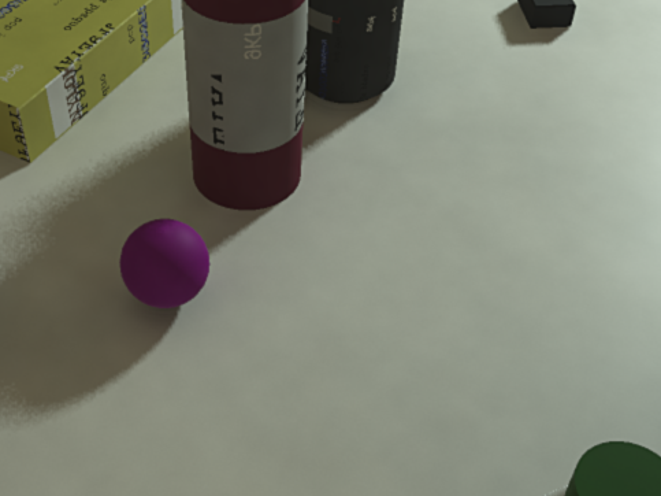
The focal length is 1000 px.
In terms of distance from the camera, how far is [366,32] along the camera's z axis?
56.0cm

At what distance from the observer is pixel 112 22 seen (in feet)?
1.909

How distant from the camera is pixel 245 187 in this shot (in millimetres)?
520

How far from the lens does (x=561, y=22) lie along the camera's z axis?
0.664 m

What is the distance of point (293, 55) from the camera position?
1.563 ft

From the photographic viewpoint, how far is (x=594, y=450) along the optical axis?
0.940ft

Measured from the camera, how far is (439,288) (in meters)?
0.500

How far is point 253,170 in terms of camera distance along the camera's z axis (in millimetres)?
512

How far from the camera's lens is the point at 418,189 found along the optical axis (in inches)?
21.65
